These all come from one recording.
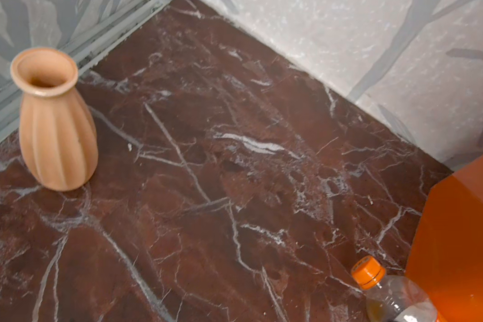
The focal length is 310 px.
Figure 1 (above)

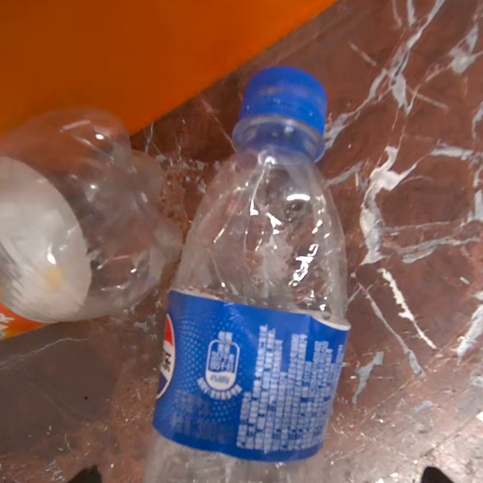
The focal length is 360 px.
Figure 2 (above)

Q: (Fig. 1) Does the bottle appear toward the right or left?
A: right
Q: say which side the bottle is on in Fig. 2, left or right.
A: left
